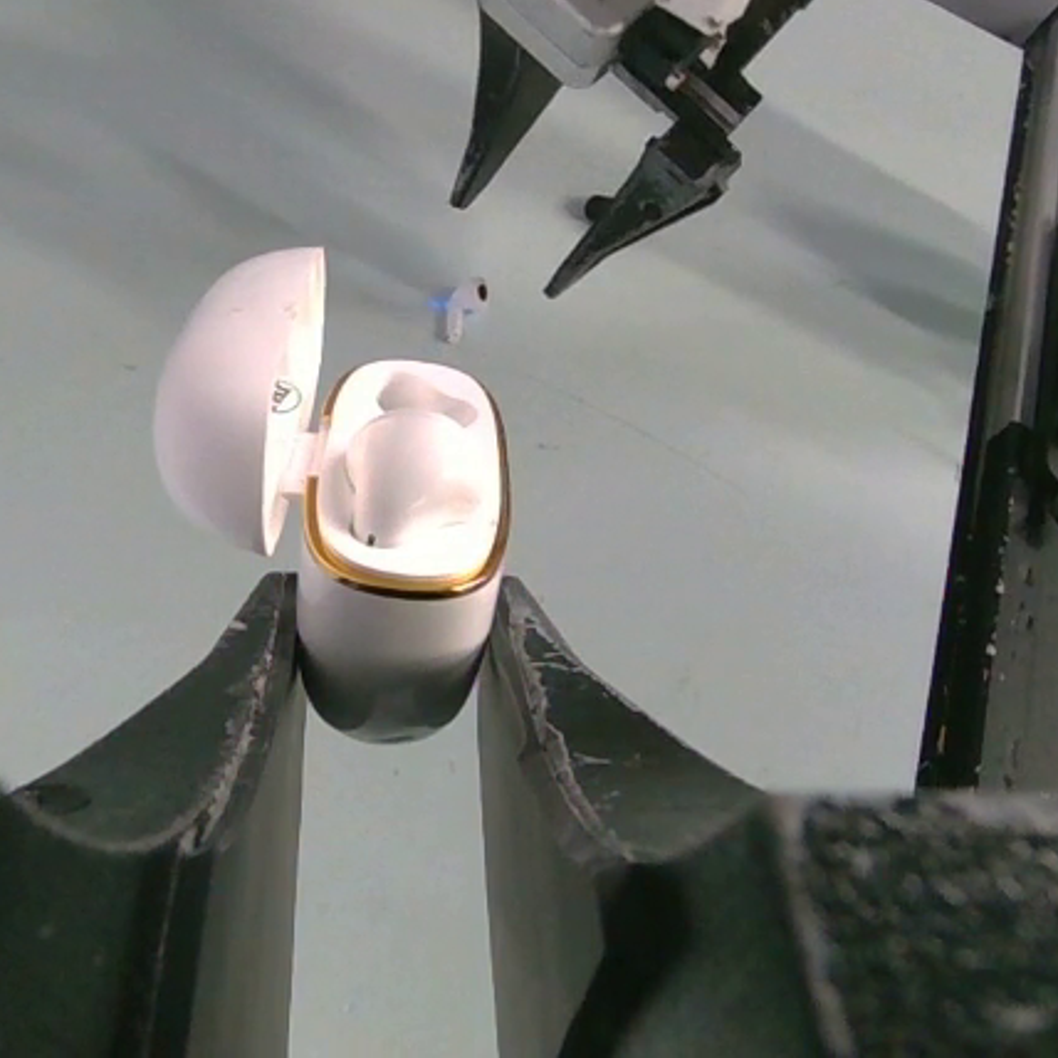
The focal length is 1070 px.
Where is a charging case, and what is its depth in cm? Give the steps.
Pixel: (381, 453)
Edge pixels: (217, 282), (475, 660)
Apparent size = sqrt((475 - 217)**2 + (660 - 282)**2) = 458 px
True size ~ 5.2 cm
Distance from the camera = focal length * true size / apparent size = 1070 * 5.2 / 458 = 12.1 cm
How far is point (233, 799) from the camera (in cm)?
7.6
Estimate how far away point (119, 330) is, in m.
0.418
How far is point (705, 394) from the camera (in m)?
0.478
